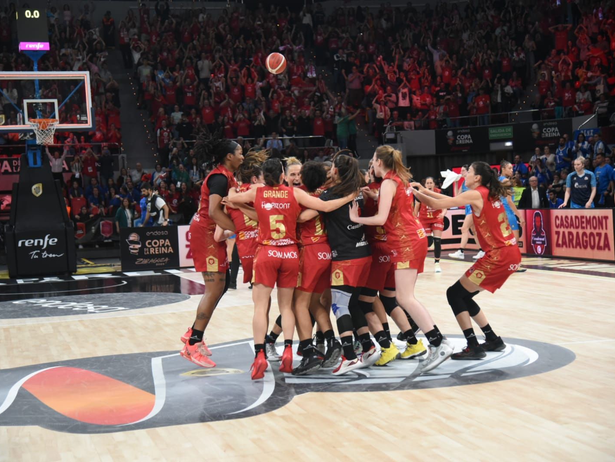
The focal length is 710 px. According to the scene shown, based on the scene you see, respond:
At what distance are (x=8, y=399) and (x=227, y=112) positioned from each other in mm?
17401

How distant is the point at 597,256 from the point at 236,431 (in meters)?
11.6

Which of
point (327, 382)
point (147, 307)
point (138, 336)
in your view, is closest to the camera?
point (327, 382)

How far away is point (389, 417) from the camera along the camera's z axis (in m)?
4.95

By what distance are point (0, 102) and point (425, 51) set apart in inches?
616

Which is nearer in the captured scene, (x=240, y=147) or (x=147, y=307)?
(x=240, y=147)

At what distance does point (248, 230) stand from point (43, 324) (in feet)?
14.2

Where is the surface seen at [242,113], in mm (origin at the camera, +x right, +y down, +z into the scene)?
(-2041, -3671, 22297)

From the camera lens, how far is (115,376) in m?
6.40

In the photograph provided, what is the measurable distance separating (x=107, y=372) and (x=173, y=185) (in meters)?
13.7

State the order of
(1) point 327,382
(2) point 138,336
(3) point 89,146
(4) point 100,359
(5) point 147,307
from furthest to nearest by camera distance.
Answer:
(3) point 89,146 → (5) point 147,307 → (2) point 138,336 → (4) point 100,359 → (1) point 327,382

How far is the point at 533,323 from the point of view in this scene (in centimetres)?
834

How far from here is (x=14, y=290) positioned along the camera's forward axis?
45.0ft

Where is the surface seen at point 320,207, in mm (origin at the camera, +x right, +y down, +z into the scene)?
(106, -195, 6021)

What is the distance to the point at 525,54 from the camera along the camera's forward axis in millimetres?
24575

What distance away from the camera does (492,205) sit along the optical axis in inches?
262

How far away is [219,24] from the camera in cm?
2555

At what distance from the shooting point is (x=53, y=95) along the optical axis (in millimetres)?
16470

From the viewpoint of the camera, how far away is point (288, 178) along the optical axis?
687cm

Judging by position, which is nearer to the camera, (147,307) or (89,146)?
(147,307)

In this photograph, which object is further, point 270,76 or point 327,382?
point 270,76

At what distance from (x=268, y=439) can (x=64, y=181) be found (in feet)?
55.8

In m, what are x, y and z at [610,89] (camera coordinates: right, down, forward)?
(8.93, -4.16, 21.12)
